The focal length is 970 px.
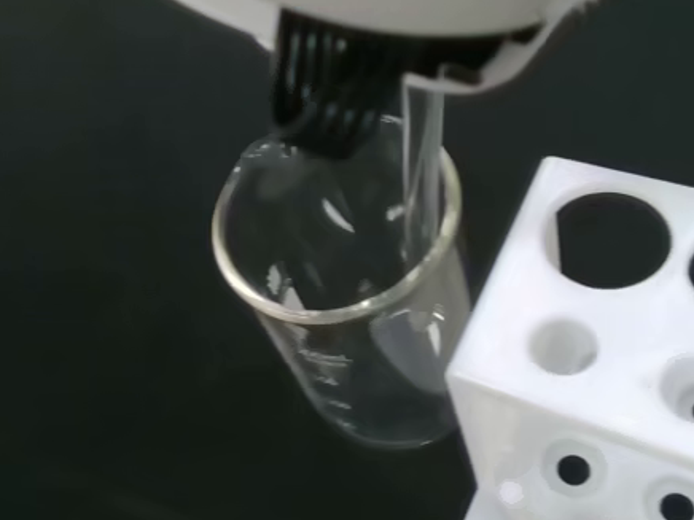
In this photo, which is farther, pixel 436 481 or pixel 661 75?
pixel 661 75

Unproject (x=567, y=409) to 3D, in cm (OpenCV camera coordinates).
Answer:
(5.0, 3.4, 22.7)

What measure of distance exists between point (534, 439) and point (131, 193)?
22.4 centimetres

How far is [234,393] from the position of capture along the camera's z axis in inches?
13.67

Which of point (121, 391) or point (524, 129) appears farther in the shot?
point (524, 129)

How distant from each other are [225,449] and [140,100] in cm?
18.1

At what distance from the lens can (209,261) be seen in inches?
15.02

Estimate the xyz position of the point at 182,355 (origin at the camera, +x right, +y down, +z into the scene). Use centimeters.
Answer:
(-6.1, 3.6, 36.0)

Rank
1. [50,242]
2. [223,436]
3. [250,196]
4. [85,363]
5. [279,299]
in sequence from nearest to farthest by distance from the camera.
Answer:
1. [250,196]
2. [279,299]
3. [223,436]
4. [85,363]
5. [50,242]

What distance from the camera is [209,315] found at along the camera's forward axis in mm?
368

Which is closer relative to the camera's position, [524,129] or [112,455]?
[112,455]

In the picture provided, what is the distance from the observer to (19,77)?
466 millimetres

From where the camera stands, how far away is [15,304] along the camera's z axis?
0.390 meters

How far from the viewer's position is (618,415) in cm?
22.4

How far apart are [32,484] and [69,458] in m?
0.015

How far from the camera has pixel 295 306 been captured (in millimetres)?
317

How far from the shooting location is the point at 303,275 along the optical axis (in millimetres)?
313

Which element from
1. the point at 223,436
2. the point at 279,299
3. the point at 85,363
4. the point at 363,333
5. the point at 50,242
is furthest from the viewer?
the point at 50,242

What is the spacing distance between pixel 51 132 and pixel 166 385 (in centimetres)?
15.2

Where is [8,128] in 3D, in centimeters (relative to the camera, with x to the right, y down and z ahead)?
(-15.8, -6.2, 44.8)

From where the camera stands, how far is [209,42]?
0.450 m

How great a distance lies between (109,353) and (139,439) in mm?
40

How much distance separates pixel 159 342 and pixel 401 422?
10.8cm
